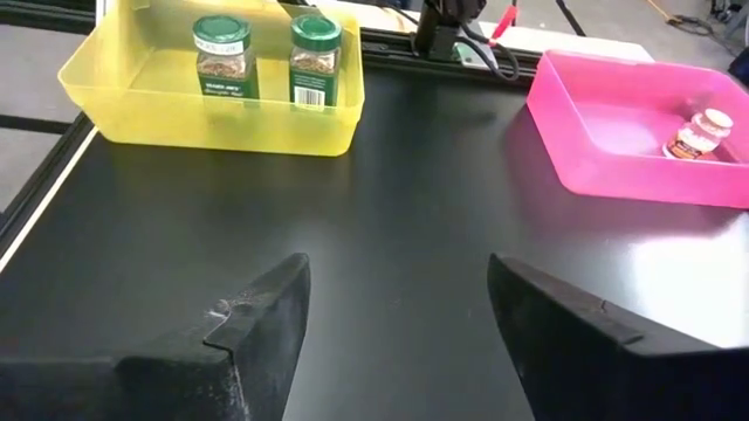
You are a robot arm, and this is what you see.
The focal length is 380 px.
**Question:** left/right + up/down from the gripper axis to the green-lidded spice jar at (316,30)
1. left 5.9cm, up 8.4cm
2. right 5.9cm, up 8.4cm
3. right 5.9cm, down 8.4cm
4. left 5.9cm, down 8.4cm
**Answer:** 1

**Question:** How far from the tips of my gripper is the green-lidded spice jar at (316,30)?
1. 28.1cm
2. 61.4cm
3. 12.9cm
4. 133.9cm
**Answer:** 1

